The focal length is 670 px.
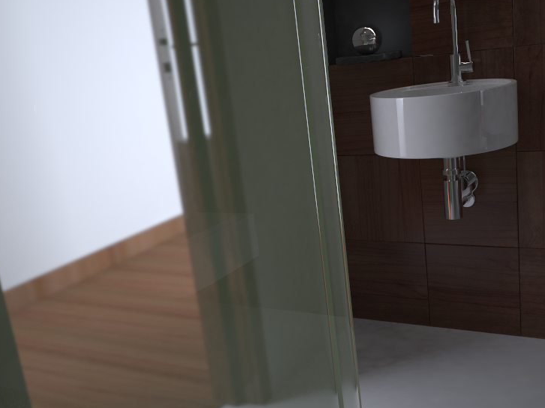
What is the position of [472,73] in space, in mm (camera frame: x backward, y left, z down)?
(-2088, -625, -406)

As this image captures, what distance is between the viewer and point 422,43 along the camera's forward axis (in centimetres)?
214

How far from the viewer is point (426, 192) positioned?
89.1 inches

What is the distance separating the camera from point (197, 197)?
529 millimetres

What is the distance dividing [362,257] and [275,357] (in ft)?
6.09

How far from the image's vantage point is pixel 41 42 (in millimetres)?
401

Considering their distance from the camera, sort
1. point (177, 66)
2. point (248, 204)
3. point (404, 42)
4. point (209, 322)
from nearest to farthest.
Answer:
point (177, 66) → point (209, 322) → point (248, 204) → point (404, 42)

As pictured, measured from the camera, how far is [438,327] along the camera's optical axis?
237 cm

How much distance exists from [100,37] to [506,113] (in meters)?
1.55

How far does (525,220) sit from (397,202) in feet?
1.42

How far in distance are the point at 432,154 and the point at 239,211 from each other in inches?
51.4

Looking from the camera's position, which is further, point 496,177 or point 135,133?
point 496,177

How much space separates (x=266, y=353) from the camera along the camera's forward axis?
2.03 feet

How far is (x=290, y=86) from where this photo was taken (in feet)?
2.14

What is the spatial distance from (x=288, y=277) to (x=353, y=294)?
191cm

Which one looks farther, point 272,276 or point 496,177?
point 496,177

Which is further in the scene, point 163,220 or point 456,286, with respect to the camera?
point 456,286

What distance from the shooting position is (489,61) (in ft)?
6.73

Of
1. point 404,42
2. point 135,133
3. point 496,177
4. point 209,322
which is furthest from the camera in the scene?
point 404,42

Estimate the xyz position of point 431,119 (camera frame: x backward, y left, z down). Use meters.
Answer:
(-1.77, -0.42, -0.22)

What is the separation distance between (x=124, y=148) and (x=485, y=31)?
5.94 feet

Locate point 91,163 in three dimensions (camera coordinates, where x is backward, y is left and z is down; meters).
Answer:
(-0.43, 0.12, -0.03)

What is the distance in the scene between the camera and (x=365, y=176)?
237cm
